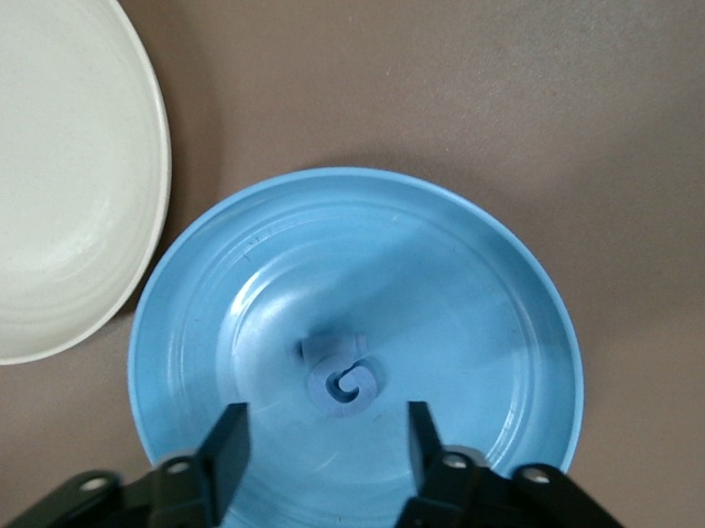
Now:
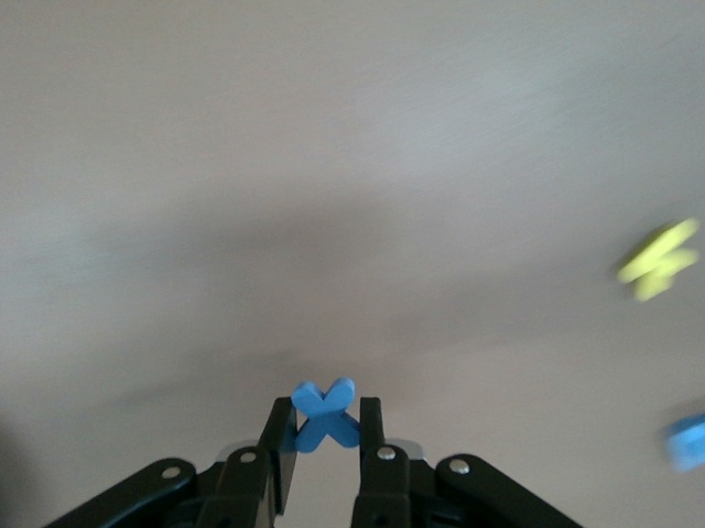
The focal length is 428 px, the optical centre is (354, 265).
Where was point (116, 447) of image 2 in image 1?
[673, 178]
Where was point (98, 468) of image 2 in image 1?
[650, 216]
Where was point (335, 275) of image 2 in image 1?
out of view
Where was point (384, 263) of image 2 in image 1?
out of view
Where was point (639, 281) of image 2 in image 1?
out of view
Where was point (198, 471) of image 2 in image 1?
on the gripper
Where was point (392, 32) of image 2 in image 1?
out of view
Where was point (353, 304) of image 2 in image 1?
out of view
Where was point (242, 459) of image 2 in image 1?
on the gripper
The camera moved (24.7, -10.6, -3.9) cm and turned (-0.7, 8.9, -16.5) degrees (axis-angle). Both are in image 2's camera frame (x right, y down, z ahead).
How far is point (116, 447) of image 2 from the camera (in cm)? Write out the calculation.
Match in image 1: (673, 178)
Lens distortion: small
Corrected for the turn = (673, 178) rotated by (0.7, -8.9, 16.5) degrees = (591, 258)
Disparity in x = 591 - 116 = 475 px
Pixels from centre = 591 - 354 = 237 px
Depth = (focal length * move right - pixels from centre * move ahead) / disparity = (428 * 24.7 - 237 * (-3.9)) / 475 = (10571.6 - (-924.3)) / 475 = 11495.9 / 475 = 24.2 cm
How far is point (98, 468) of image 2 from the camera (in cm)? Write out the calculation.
Match in image 1: (650, 216)
Lens distortion: small
Corrected for the turn = (650, 216) rotated by (0.7, -8.9, 16.5) degrees = (564, 285)
Disparity in x = 564 - 98 = 466 px
Pixels from centre = 564 - 354 = 210 px
Depth = (focal length * move right - pixels from centre * move ahead) / disparity = (428 * 24.7 - 210 * (-3.9)) / 466 = (10571.6 - (-819)) / 466 = 11390.6 / 466 = 24.4 cm
